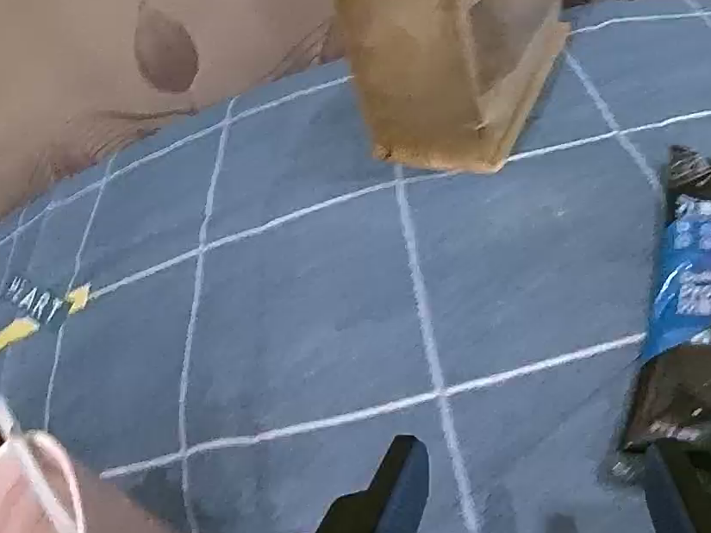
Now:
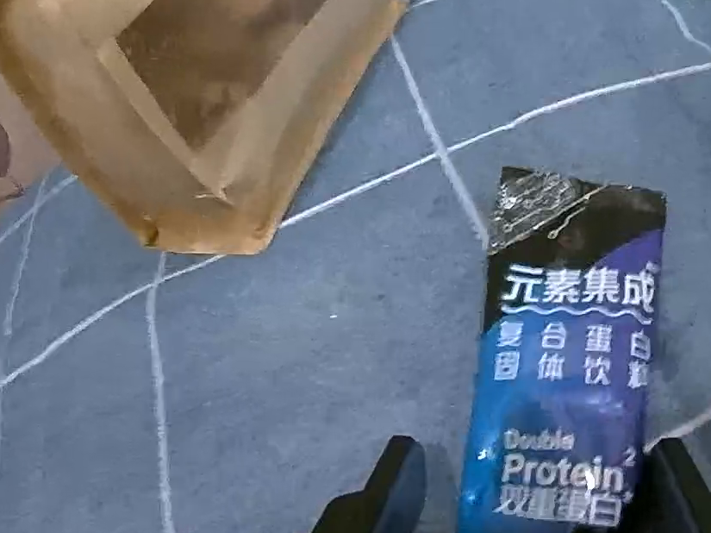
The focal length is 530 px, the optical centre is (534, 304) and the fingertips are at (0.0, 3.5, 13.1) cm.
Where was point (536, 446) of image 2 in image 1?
[699, 280]
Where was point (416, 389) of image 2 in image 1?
[616, 259]
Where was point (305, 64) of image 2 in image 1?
[533, 56]
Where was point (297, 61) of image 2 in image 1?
[531, 53]
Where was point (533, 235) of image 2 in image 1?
[690, 182]
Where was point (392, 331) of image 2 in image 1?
[600, 228]
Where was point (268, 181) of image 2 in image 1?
[507, 128]
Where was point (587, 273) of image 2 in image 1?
out of view
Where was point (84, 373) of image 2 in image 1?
[312, 242]
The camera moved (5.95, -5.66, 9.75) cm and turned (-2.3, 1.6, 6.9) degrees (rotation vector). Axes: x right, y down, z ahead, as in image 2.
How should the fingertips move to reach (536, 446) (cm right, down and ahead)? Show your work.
Same point in image 1: (699, 280)
Lens distortion: small
Corrected for the turn = (699, 280) rotated by (2.3, -1.6, -6.9) degrees = (678, 240)
Parallax in y = 240 − 446 = -206 px
Pixels from centre = 240 − 304 = -64 px
Depth = (focal length × move down − pixels from centre × move ahead) / parallax = (530 × (-5.66) − (-64) × 9.75) / (-206) = (-2999.8 − (-624)) / (-206) = -2375.8 / (-206) = 11.5 cm
Right of the camera = (x − centre x) × depth / focal length = (536 − 534) × 11.5 / 530 = 0.0 cm
Down from the camera = (y − centre y) × depth / focal length = (446 − 304) × 11.5 / 530 = 3.1 cm
From the fingertips = (right, down, depth) − fingertips = (0.0, 3.1, 11.5) − (0.0, 3.5, 13.1) = (0.0, -0.4, -1.6) cm
Would the fingertips close on that exact spot? yes
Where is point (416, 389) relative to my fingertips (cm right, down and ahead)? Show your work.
Same point in image 1: (616, 259)
Lens distortion: small
Corrected for the turn = (616, 259) rotated by (2.3, -1.6, -6.9) degrees = (594, 229)
Parallax in x = 594 − 416 = 178 px
Pixels from centre = 594 − 534 = 60 px
Depth = (focal length × move right − pixels from centre × move ahead) / parallax = (530 × 5.95 − 60 × 9.75) / 178 = (3153.5 − 585) / 178 = 2568.5 / 178 = 14.4 cm
Right of the camera = (x − centre x) × depth / focal length = (416 − 534) × 14.4 / 530 = -3.2 cm
Down from the camera = (y − centre y) × depth / focal length = (389 − 304) × 14.4 / 530 = 2.3 cm
From the fingertips = (right, down, depth) − fingertips = (-3.2, 2.3, 14.4) − (0.0, 3.5, 13.1) = (-3.2, -1.2, 1.3) cm
Would the fingertips close on that exact spot? no
